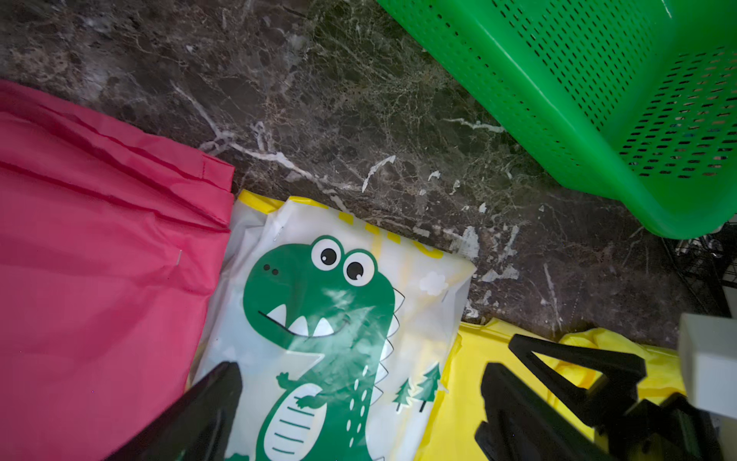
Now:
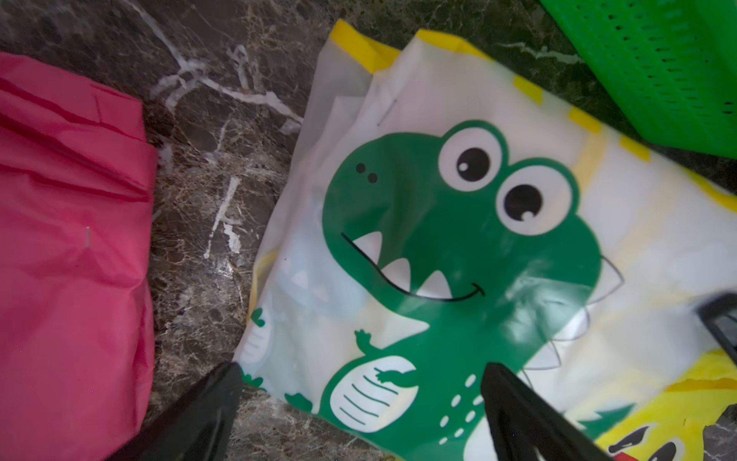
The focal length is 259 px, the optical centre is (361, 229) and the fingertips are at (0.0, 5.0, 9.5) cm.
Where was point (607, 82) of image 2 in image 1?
[524, 145]
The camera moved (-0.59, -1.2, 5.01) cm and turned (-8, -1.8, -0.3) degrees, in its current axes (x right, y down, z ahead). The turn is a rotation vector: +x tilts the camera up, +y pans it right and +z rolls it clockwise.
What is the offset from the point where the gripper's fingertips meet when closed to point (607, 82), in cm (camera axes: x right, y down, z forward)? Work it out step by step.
Same point in image 1: (524, 145)
Lens distortion: small
With the camera's turn undone = (524, 145) rotated by (8, 1.8, 0.3) degrees = (546, 101)
Shift in x = 546 - 607 = -61 px
Pixels from centre = 546 - 361 = 185 px
Depth = (focal length * move right - pixels from centre * move ahead) / shift = (259 * (-0.59) - 185 * 5.01) / (-61) = (-152.81 - 926.85) / (-61) = -1079.66 / (-61) = 17.7 cm
Right of the camera ~ 16.9 cm
Down from the camera ~ -9.5 cm
Offset = (right, down, depth) - fingertips = (16.9, -9.5, 17.7) - (0.0, 5.0, 9.5) = (16.9, -14.5, 8.2) cm
If I closed now, would that point be between the fingertips? no
